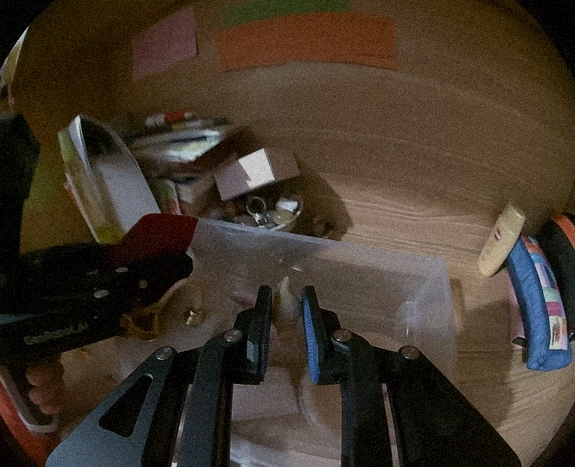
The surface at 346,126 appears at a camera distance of 21.7 cm.
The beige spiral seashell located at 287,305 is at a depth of 11.6 cm.
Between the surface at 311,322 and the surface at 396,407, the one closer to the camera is the surface at 396,407.
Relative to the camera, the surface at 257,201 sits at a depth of 23.6 cm.
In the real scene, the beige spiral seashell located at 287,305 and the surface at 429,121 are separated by 23.0 cm, point to point.
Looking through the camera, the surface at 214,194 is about 24.4 cm away.
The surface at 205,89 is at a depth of 23.4 cm.
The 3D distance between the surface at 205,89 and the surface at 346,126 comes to 18.9 cm.
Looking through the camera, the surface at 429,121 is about 17.5 cm away.
